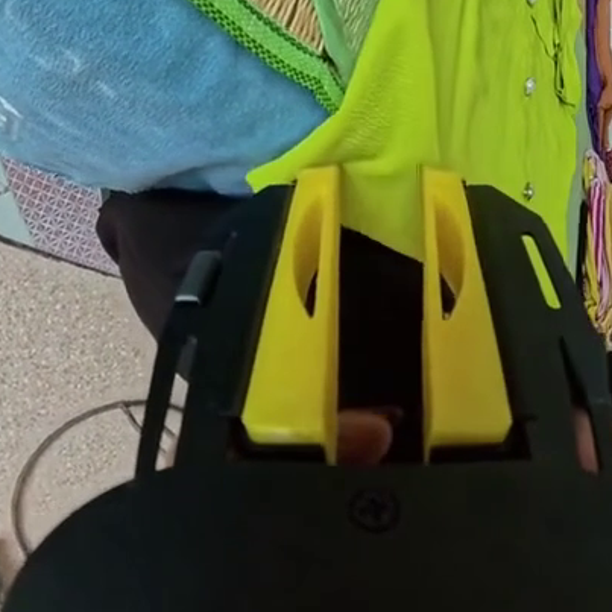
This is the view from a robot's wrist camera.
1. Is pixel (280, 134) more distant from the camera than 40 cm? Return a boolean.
False
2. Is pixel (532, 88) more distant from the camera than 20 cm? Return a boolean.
True
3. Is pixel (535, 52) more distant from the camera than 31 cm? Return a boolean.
True
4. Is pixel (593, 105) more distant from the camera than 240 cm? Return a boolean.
False
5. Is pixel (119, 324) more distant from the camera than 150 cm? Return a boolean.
False
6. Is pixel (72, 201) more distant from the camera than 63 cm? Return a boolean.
True
